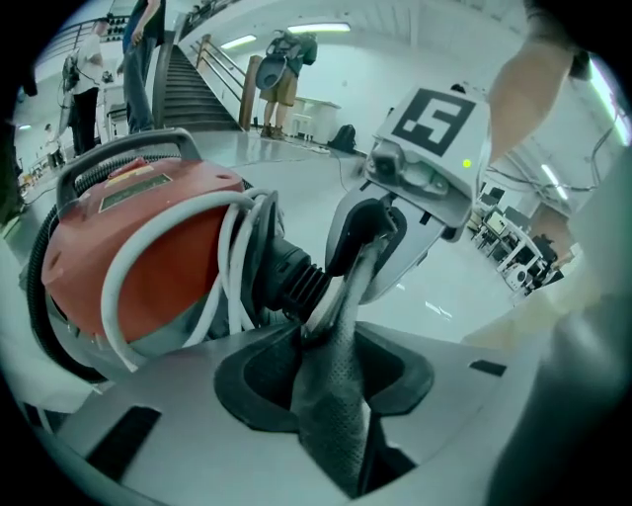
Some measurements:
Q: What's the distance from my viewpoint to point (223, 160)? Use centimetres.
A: approximately 55.9 cm
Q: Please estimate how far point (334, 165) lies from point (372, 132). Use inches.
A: approximately 70.1 in
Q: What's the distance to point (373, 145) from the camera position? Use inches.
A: approximately 90.2 in
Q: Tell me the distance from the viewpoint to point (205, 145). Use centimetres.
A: approximately 76.0 cm
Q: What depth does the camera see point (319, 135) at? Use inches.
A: approximately 90.4 in
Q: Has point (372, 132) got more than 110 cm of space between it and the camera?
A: yes
